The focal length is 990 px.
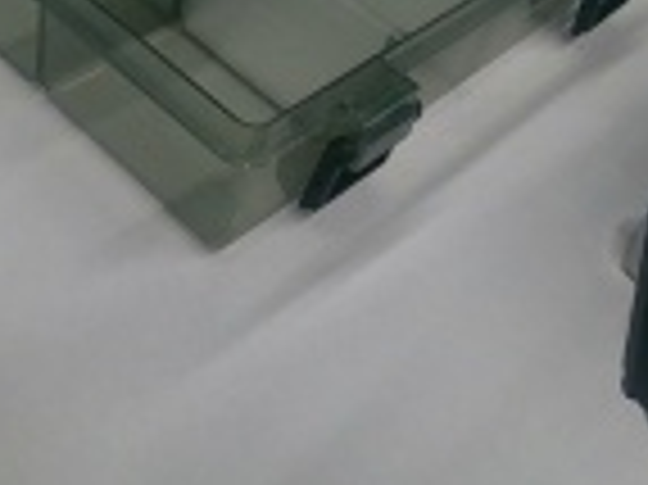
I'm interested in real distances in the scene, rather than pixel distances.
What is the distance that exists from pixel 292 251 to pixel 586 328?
2.81 inches

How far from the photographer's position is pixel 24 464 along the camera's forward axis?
0.184 m

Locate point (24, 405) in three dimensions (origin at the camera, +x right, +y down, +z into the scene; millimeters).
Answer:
(-59, 32, 190)

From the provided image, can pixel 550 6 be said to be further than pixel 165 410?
Yes

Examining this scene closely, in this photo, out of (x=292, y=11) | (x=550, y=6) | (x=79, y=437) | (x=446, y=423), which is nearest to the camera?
(x=79, y=437)

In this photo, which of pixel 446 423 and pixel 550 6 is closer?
pixel 446 423

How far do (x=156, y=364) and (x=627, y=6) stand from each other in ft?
0.687

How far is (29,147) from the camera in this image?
229 mm

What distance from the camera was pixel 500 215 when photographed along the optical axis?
25.8 centimetres

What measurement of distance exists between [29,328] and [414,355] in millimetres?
84

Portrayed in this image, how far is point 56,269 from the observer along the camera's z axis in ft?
0.693

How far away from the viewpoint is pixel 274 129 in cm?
19.9

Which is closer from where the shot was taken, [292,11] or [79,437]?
[79,437]

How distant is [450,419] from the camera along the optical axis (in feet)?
0.712

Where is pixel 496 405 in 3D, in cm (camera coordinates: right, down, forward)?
(3.6, 3.5, 22.2)

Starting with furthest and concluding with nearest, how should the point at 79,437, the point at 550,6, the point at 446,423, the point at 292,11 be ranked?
the point at 550,6 → the point at 292,11 → the point at 446,423 → the point at 79,437

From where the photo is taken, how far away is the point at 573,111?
11.45 inches

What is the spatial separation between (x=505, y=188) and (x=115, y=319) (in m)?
0.111

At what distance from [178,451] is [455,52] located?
0.406 feet

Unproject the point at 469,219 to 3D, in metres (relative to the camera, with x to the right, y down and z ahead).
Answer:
(0.035, -0.006, 0.254)

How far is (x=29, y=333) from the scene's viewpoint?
0.656ft

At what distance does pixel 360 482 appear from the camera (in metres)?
0.202

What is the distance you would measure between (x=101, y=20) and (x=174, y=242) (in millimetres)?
53
